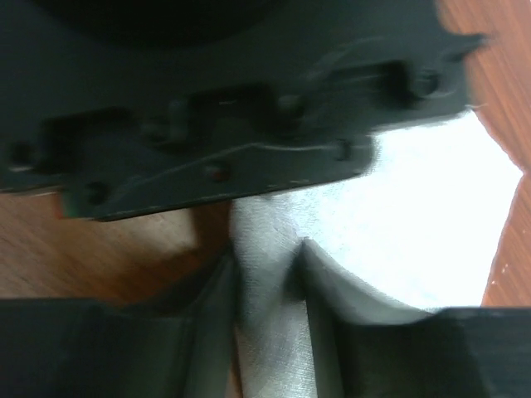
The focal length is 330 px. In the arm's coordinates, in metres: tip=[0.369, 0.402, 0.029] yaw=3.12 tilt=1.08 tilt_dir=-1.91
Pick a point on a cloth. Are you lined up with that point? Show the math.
Cloth: at (410, 231)
Going straight down, the gripper lands at: (258, 243)
Offset right in the image ≈ 0.110 m
Offset up in the image ≈ 0.007 m
Image right, in the arm's axes = (cos(yaw), sin(yaw)) = (cos(3.12), sin(3.12)) = (-1.000, 0.022)
Image up, in the arm's axes = (-sin(yaw), cos(yaw)) = (-0.022, -1.000)
Move = offset right * image right + offset up * image up = 0.110 * (-1.000, 0.022) + 0.007 * (-0.022, -1.000) = (-0.110, -0.005) m
Target = tip + move = (0.369, 0.402) + (-0.110, -0.005) = (0.259, 0.397) m
Distance to move = sqrt((-0.110)^2 + (-0.005)^2) = 0.110 m
Lined up (within 0.02 m)? 0.110 >= 0.02, so no
